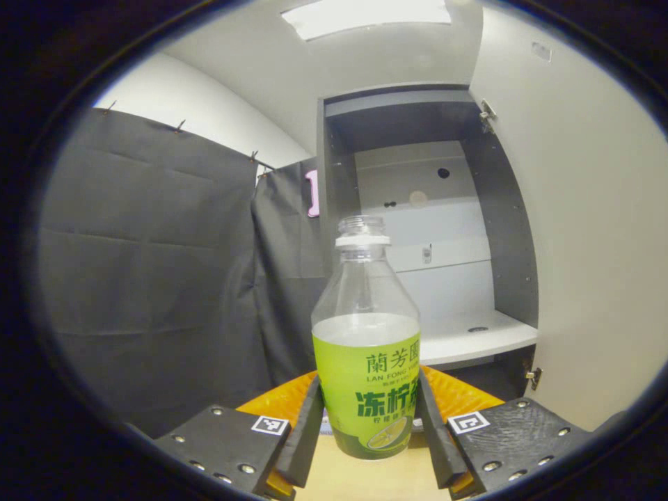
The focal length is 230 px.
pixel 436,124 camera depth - 12.7 centimeters.
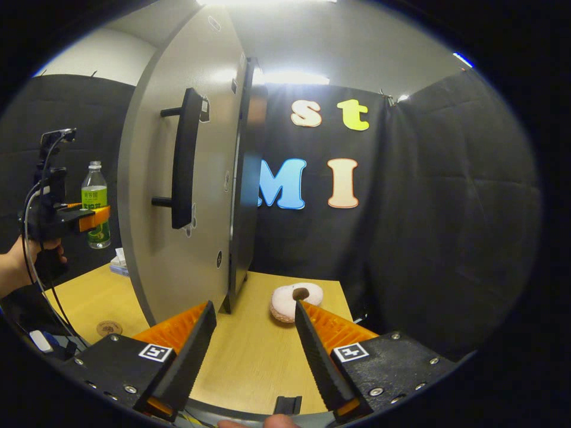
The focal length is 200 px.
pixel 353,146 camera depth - 94.4 centimeters.
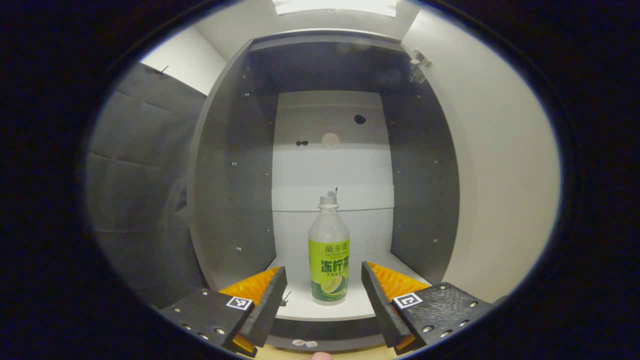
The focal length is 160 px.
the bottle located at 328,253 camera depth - 21.0 centimeters.
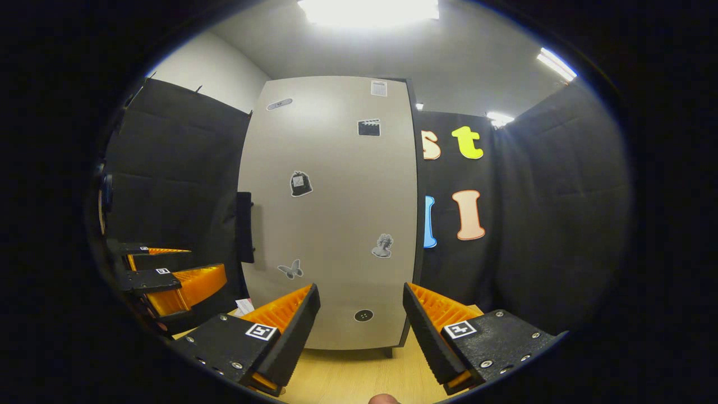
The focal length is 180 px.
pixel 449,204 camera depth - 83.7 centimeters.
